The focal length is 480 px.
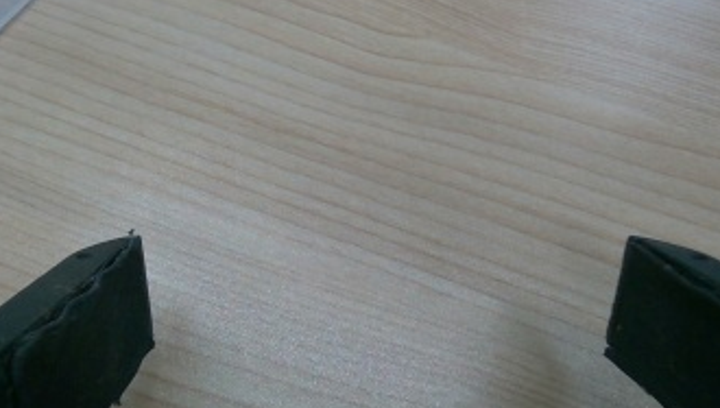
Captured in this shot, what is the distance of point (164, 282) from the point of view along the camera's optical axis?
0.342 ft

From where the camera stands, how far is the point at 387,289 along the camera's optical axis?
0.11 m

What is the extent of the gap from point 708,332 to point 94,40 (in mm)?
159

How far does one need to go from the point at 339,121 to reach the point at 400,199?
1.14 inches

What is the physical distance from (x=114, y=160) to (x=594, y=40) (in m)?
0.15

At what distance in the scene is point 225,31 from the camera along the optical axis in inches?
5.68

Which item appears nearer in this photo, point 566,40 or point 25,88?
point 25,88

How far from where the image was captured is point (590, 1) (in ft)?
0.57

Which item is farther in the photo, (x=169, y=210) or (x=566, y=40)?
(x=566, y=40)

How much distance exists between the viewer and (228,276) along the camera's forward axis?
0.11 m

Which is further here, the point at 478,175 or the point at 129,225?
the point at 478,175

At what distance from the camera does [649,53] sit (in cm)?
16.4

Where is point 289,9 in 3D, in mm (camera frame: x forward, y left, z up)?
(152, 23, 62)

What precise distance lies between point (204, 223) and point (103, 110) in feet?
0.15

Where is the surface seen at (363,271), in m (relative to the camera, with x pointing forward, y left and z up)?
(0.112, -0.001, -0.016)

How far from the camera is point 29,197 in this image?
0.11 metres

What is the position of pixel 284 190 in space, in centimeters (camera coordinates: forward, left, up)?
(12.0, 1.9, 0.3)

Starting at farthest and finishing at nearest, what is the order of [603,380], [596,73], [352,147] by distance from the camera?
1. [596,73]
2. [352,147]
3. [603,380]

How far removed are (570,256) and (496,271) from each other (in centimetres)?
2.1

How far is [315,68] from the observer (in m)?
0.14

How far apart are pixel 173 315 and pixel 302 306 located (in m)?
0.03

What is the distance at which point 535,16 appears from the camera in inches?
6.53

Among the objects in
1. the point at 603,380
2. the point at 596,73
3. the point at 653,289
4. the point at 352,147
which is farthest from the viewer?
the point at 596,73
